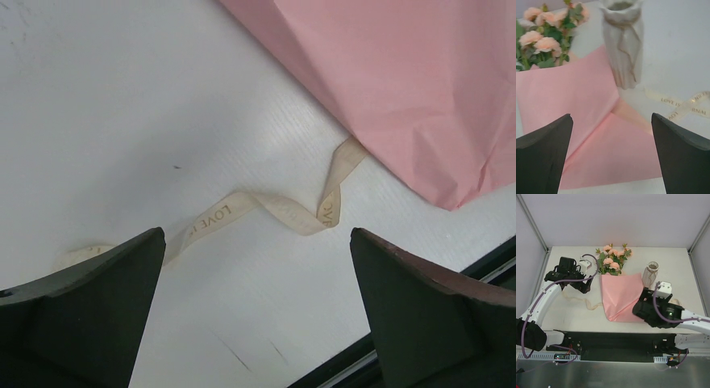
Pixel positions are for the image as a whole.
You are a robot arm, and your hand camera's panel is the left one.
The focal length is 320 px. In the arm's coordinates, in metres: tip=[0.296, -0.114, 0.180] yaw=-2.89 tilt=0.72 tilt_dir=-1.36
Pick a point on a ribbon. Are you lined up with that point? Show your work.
Ribbon: at (242, 206)
Spot straight below the gripper: (253, 189)
Error right in the image ≈ -0.012 m
Error up in the image ≈ -0.018 m
Image right, in the arm's axes = (cos(yaw), sin(yaw)) = (cos(-2.89), sin(-2.89)) = (-0.969, -0.249)
Image up, in the arm's axes = (-sin(yaw), cos(yaw)) = (0.249, -0.969)
Move = error right · image right + error up · image up = -0.012 · (-0.969, -0.249) + (-0.018) · (0.249, -0.969) = (0.007, 0.020) m
Target = tip + move = (0.296, -0.114) + (0.007, 0.020) = (0.303, -0.094) m
Length of the move = √(0.007² + 0.020²) = 0.021 m
Lined up (within 0.02 m)? 0.021 ≥ 0.02, so no
